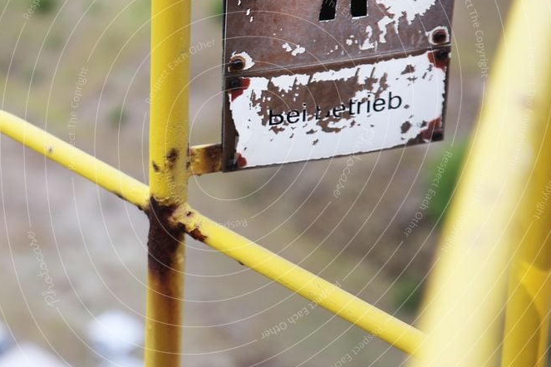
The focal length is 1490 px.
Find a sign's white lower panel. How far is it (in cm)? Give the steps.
Pixel: (337, 110)
Opposite edges: (233, 129), (444, 92)
Size in pixels = sqrt((444 - 233)^2 + (129 - 92)^2) = 214 px
Real size ≈ 20.0 cm
Distance = focal length * real size / size in pixels = 1490 * 20.0 / 214 = 139.3 cm
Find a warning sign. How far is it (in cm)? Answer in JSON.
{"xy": [335, 10], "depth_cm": 134.6}
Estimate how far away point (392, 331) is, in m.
1.29
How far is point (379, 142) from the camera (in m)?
1.41
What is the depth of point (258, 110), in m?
1.37
